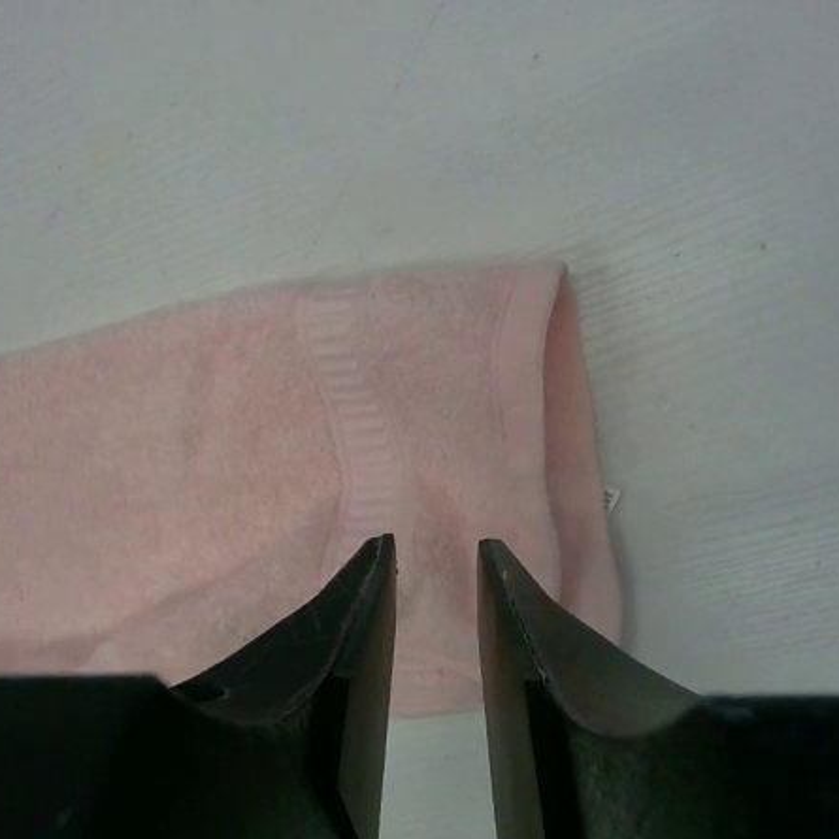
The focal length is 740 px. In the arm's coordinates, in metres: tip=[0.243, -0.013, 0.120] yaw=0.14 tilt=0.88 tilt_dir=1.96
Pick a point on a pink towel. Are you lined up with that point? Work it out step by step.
Pink towel: pixel (114, 498)
Where the gripper would land if it went straight down: (529, 506)
Error right in the picture ≈ -0.172 m
Error up in the picture ≈ -0.002 m
Picture right, in the arm's axes = (cos(yaw), sin(yaw)) = (cos(0.14), sin(0.14)) = (0.990, 0.140)
Picture up, in the arm's axes = (-sin(yaw), cos(yaw)) = (-0.140, 0.990)
Move = error right × picture right + error up × picture up = -0.172 × (0.990, 0.140) + (-0.002) × (-0.140, 0.990) = (-0.170, -0.026) m
New position = tip + move = (0.243, -0.013) + (-0.170, -0.026) = (0.073, -0.039) m
Distance to move = √((-0.170)² + (-0.026)²) = 0.172 m
Lined up (within 0.02 m)? 0.172 ≥ 0.02, so no
